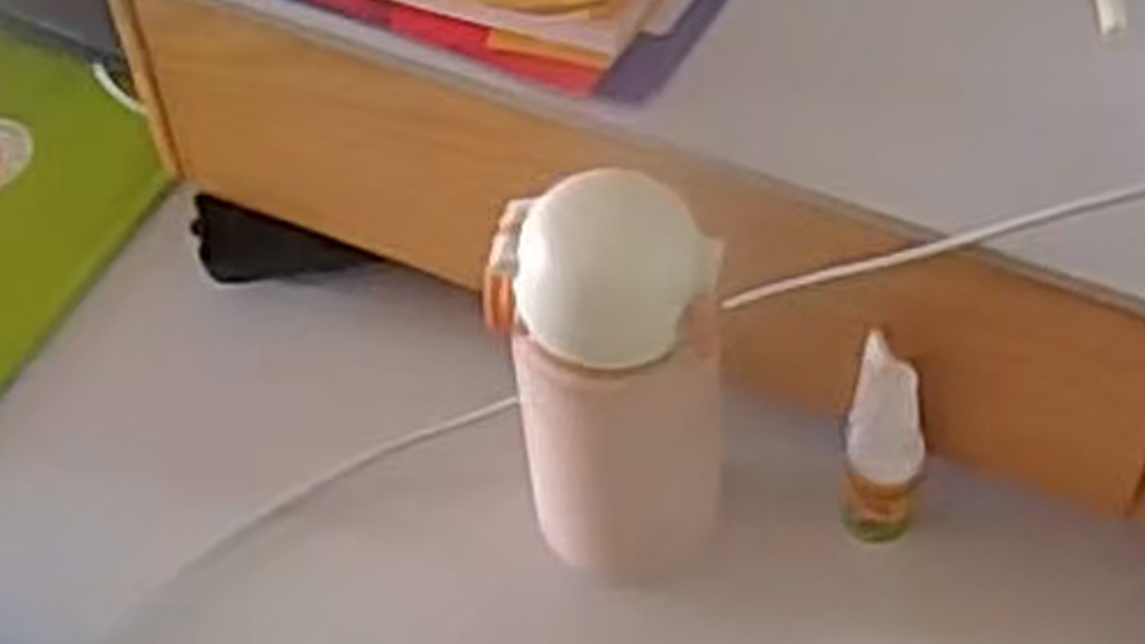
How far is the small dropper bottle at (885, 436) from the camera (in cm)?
66.9
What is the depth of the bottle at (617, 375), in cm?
62.1
